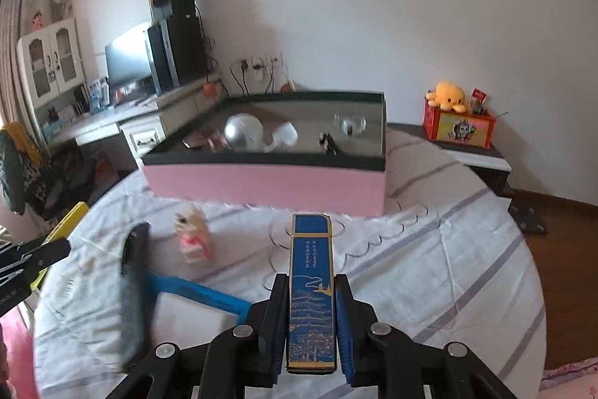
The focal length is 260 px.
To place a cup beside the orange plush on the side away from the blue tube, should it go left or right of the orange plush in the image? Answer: right
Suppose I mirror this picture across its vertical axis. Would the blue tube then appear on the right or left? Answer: right
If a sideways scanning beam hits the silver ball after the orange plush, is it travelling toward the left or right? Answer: left
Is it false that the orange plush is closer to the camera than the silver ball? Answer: yes
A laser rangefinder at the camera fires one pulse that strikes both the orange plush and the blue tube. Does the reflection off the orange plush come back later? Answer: yes
